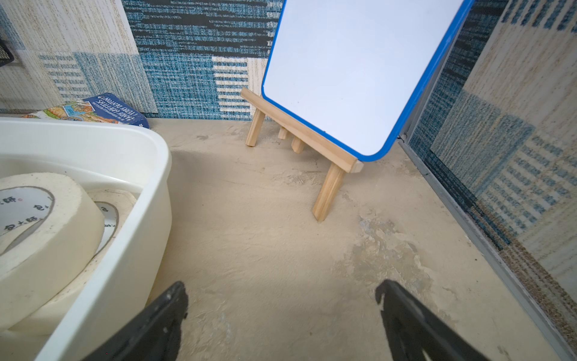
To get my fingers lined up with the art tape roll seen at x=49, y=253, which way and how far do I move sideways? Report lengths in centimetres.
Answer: Roughly 15.8 centimetres left.
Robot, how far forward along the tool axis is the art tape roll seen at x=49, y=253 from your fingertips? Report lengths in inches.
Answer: Estimated 1.4 inches.
